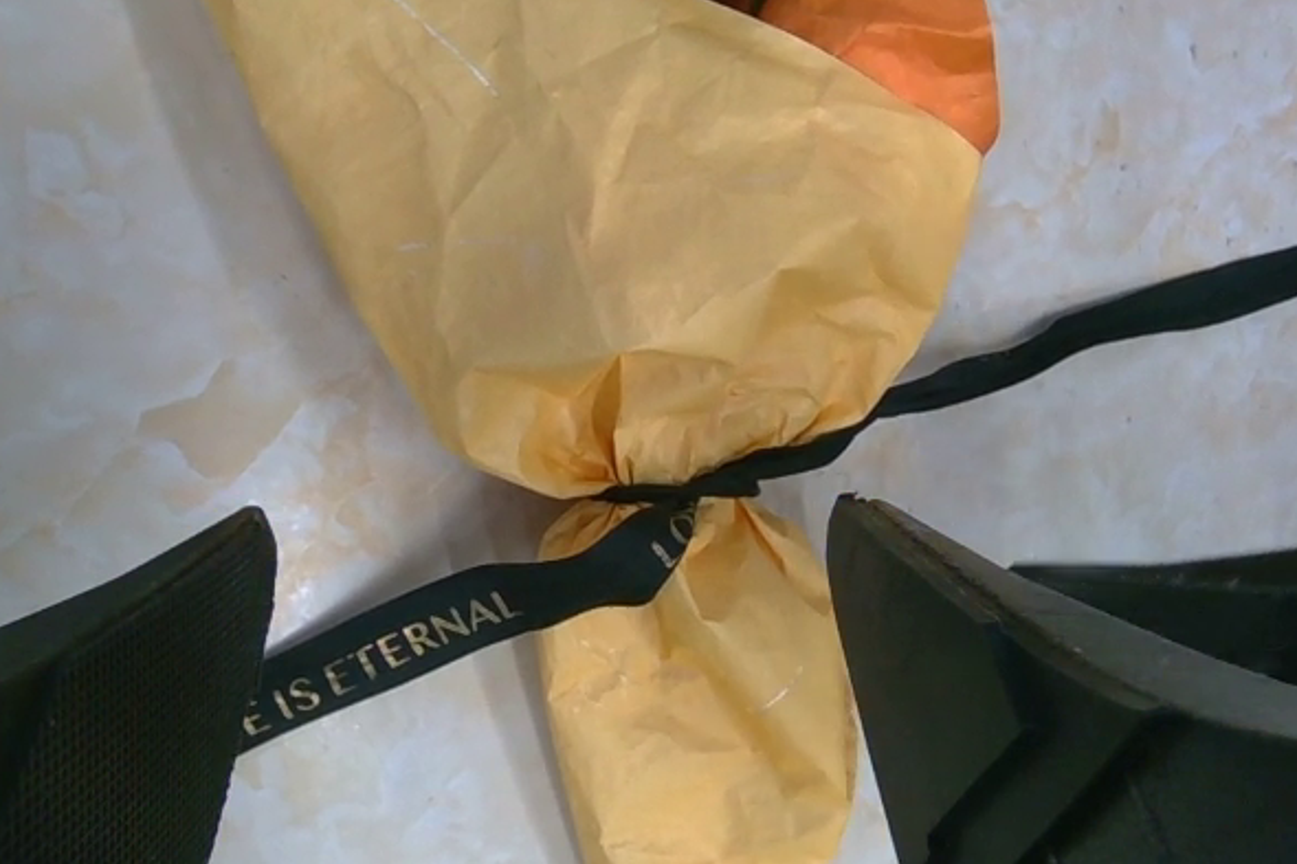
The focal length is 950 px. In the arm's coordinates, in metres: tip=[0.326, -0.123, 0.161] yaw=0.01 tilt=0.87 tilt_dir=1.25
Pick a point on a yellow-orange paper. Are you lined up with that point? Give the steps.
Yellow-orange paper: at (634, 203)
Going straight down, the gripper lands at: (389, 437)
Error right in the image ≈ 0.039 m
Error up in the image ≈ 0.060 m
Image right, in the arm's axes = (cos(yaw), sin(yaw)) = (cos(0.01), sin(0.01)) = (1.000, 0.010)
Image up, in the arm's axes = (-sin(yaw), cos(yaw)) = (-0.010, 1.000)
Move = error right · image right + error up · image up = 0.039 · (1.000, 0.010) + 0.060 · (-0.010, 1.000) = (0.038, 0.060) m
New position = tip + move = (0.326, -0.123) + (0.038, 0.060) = (0.364, -0.063) m
Distance to move = √(0.038² + 0.060²) = 0.071 m
Lined up (within 0.02 m)? 0.071 ≥ 0.02, so no
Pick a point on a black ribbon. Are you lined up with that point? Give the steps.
Black ribbon: at (497, 601)
Going straight down, the gripper lands at: (389, 437)
Error right in the image ≈ 0.025 m
Error up in the image ≈ -0.045 m
Image right, in the arm's axes = (cos(yaw), sin(yaw)) = (cos(0.01), sin(0.01)) = (1.000, 0.010)
Image up, in the arm's axes = (-sin(yaw), cos(yaw)) = (-0.010, 1.000)
Move = error right · image right + error up · image up = 0.025 · (1.000, 0.010) + (-0.045) · (-0.010, 1.000) = (0.025, -0.045) m
New position = tip + move = (0.326, -0.123) + (0.025, -0.045) = (0.351, -0.168) m
Distance to move = √(0.025² + (-0.045)²) = 0.051 m
Lined up (within 0.02 m)? 0.051 ≥ 0.02, so no
